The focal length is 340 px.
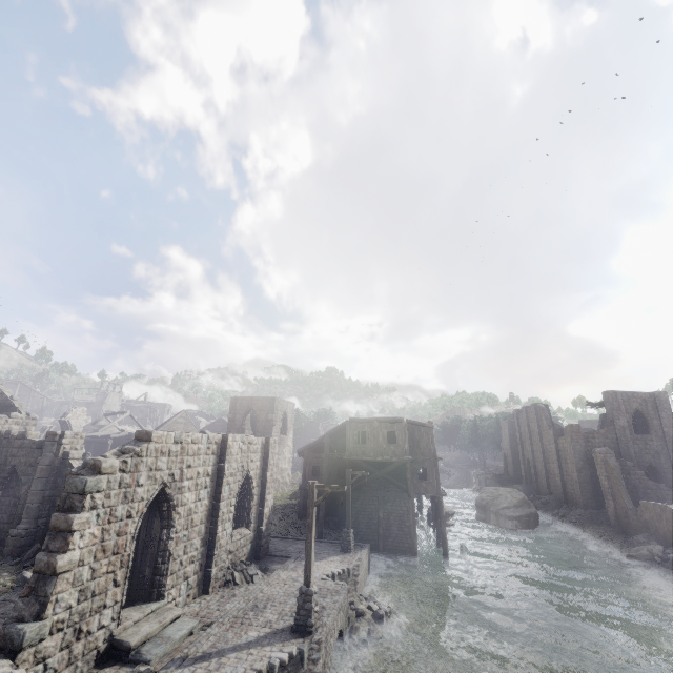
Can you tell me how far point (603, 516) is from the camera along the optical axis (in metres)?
35.0

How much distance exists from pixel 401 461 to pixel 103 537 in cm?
1983

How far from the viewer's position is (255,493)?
19.6 metres

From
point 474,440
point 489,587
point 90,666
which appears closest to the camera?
point 90,666

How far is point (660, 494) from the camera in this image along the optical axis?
3228cm

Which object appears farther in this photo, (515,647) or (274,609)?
(515,647)

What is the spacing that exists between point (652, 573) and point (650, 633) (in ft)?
29.9

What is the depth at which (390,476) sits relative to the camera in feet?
90.0

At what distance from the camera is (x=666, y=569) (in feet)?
77.3

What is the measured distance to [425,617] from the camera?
1703cm

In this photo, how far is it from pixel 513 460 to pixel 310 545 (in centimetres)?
6079

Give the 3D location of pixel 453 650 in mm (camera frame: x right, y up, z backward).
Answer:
(5039, -13489, -14461)

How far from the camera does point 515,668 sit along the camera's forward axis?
1354 centimetres

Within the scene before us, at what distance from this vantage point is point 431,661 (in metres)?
13.5

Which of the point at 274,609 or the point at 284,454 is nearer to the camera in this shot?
the point at 274,609

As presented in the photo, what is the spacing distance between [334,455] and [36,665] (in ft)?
71.0

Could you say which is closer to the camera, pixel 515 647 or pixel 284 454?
pixel 515 647

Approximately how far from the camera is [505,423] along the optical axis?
212 feet

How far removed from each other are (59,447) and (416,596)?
21673 millimetres

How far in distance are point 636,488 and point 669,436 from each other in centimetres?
947

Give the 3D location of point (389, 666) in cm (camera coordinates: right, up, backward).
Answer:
(205, -1272, -1298)

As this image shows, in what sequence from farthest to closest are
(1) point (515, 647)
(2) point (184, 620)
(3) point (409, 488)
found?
(3) point (409, 488) → (1) point (515, 647) → (2) point (184, 620)

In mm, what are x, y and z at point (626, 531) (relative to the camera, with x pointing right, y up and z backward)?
(26729, -17997, -31047)
